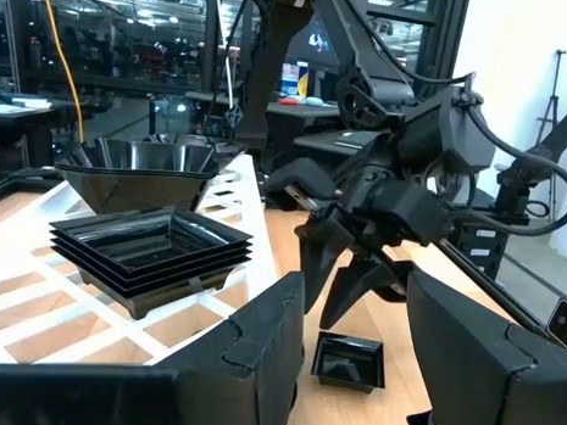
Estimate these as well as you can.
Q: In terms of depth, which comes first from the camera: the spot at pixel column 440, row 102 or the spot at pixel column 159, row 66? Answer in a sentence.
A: The spot at pixel column 440, row 102 is nearer the lens.
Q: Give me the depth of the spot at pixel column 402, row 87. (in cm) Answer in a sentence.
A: That's 41.6 centimeters.
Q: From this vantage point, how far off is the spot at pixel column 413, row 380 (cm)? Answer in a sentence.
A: I'd say 34.3 centimeters.
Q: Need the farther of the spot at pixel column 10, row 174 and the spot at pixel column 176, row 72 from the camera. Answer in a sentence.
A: The more distant is the spot at pixel column 176, row 72.
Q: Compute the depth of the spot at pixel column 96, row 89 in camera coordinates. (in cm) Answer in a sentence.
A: That's 356.7 centimeters.
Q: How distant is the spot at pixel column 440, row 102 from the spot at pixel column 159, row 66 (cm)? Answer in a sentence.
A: It's about 368.7 centimeters.
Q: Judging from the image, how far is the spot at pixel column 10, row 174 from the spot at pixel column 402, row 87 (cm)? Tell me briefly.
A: Around 69.7 centimeters, point to point.
